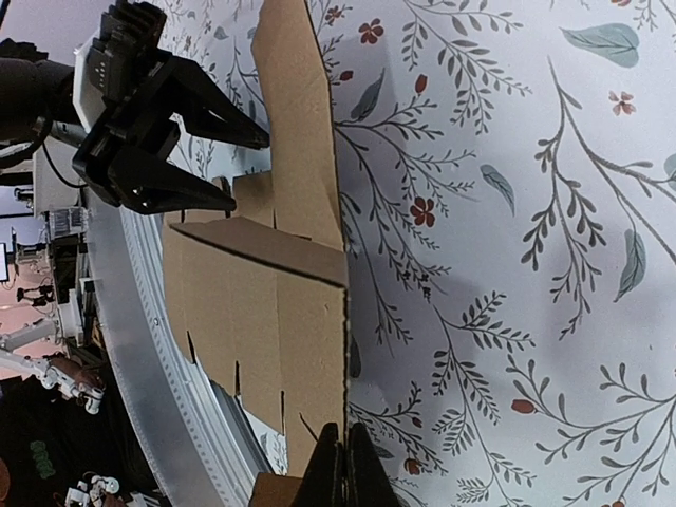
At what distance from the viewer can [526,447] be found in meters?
0.14

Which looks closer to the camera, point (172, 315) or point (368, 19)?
point (368, 19)

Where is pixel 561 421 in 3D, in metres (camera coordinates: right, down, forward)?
(0.097, 0.075, 0.125)

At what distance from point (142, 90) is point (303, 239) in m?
0.14

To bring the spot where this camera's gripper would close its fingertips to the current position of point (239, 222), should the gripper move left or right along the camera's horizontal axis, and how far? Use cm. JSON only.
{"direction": "left", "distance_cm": 7.7}

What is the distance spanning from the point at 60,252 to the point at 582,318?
3167mm

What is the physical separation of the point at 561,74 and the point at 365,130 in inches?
4.02

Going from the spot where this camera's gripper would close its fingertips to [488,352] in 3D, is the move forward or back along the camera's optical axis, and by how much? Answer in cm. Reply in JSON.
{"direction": "forward", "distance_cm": 5.6}

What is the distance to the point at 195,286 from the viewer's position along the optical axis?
311mm

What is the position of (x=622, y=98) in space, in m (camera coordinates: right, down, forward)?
(0.108, -0.059, 0.100)

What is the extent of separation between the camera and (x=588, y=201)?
0.378 feet

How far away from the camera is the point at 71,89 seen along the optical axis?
184 mm

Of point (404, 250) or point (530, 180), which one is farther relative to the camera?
point (404, 250)

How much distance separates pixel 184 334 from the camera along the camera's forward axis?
348mm

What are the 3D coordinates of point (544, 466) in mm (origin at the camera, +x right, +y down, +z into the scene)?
(96, 100, 129)

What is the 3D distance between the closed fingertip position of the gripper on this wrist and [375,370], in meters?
0.10

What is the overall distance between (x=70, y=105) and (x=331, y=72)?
177 mm

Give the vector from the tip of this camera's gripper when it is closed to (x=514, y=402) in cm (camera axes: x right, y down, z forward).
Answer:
(7.8, 1.6, 4.7)

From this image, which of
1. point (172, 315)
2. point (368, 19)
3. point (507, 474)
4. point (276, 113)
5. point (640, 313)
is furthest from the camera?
point (172, 315)

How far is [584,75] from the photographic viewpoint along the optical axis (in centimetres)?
10.8

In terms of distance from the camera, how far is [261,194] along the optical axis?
243mm

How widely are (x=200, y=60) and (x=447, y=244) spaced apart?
29.7 cm

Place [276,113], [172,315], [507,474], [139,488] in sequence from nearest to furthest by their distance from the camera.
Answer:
[507,474] → [276,113] → [172,315] → [139,488]

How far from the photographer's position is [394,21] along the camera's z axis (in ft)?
0.53

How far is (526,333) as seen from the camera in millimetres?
136

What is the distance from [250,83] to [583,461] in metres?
0.31

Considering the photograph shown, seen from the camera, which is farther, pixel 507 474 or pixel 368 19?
pixel 368 19
